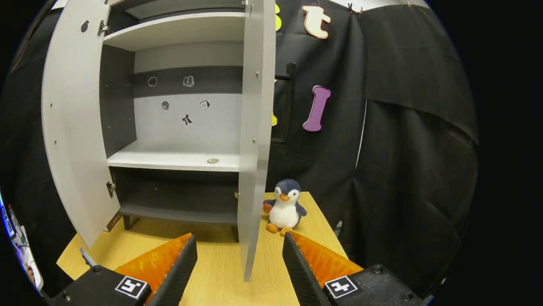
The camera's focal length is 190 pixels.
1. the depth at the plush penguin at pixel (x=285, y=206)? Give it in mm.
662 millimetres
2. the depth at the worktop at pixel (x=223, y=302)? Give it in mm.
348 millimetres
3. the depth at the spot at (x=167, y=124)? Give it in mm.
682 millimetres
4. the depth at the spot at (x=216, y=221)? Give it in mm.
538 millimetres
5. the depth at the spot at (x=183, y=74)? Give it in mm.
616 millimetres
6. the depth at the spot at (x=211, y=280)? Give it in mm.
425 millimetres
